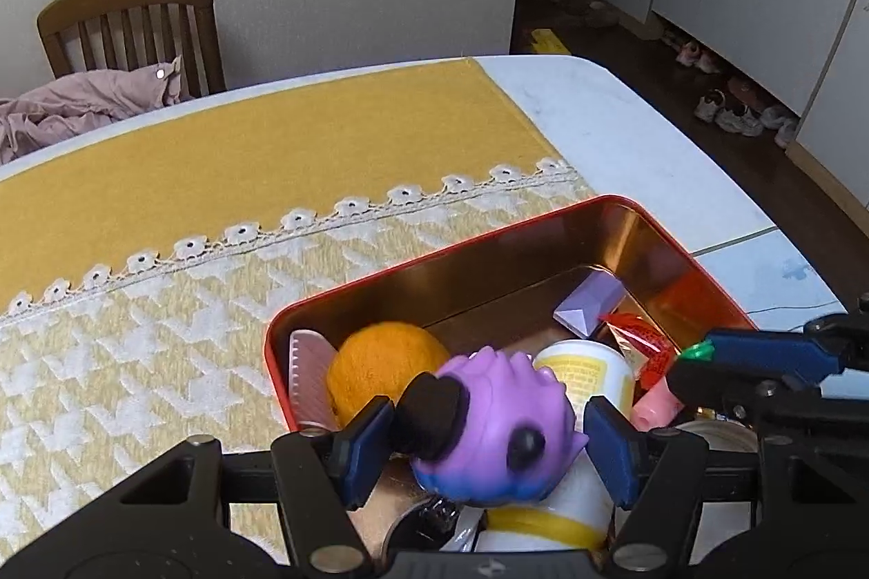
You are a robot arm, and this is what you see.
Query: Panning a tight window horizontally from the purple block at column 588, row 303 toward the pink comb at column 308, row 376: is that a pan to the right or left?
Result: left
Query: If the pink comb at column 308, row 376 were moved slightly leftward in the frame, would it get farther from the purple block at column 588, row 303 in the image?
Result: yes
